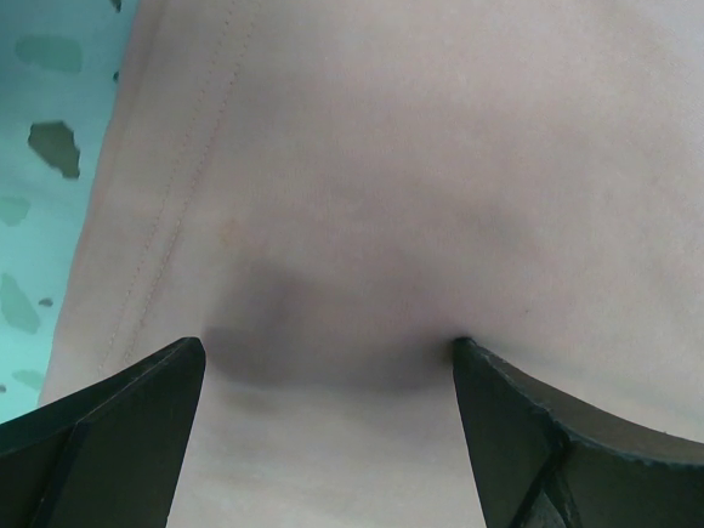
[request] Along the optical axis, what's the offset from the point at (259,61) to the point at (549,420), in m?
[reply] approximately -0.054 m
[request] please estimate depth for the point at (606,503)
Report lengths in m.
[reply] approximately 0.061 m
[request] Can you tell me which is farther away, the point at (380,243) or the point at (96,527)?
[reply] the point at (380,243)
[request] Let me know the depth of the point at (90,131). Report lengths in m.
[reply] approximately 0.146 m
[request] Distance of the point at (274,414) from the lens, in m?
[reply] approximately 0.166 m
